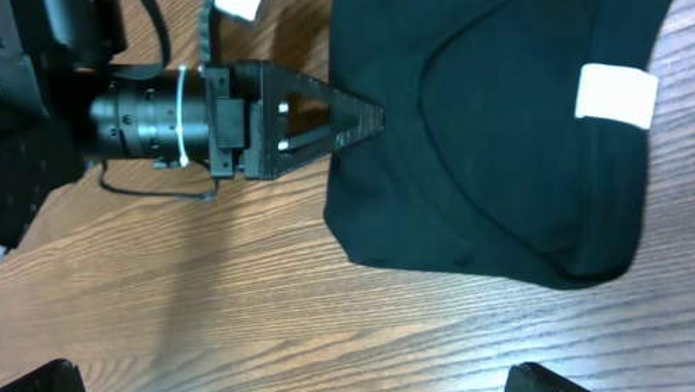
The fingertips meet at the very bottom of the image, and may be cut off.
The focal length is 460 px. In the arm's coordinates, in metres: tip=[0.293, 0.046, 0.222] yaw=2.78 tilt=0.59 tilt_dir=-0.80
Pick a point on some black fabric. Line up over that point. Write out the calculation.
Black fabric: at (494, 186)
Where the gripper would land: (479, 217)
Offset right in the image ≈ 0.007 m
Offset up in the image ≈ 0.019 m
Image right, in the arm's axes = (cos(yaw), sin(yaw)) = (cos(2.78), sin(2.78)) = (-0.935, 0.354)
Image up, in the arm's axes = (-sin(yaw), cos(yaw)) = (-0.354, -0.935)
Move = offset right × image right + offset up × image up = 0.007 × (-0.935, 0.354) + 0.019 × (-0.354, -0.935) = (-0.013, -0.015) m
Target = tip + move = (0.293, 0.046) + (-0.013, -0.015) = (0.280, 0.031) m
Distance to move = √((-0.013)² + (-0.015)²) = 0.01985 m
Lined up already (within 0.02 m)? 0.01985 < 0.02, so yes
